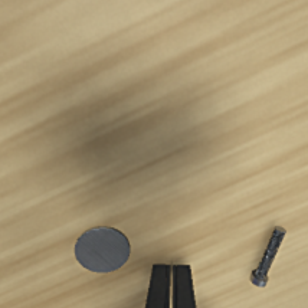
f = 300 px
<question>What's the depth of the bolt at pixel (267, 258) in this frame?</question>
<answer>12.5 cm</answer>
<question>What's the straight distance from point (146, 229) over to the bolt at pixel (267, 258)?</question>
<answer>5.4 cm</answer>
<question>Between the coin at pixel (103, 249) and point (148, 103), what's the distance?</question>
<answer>6.2 cm</answer>
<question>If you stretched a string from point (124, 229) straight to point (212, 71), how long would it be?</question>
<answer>6.9 cm</answer>
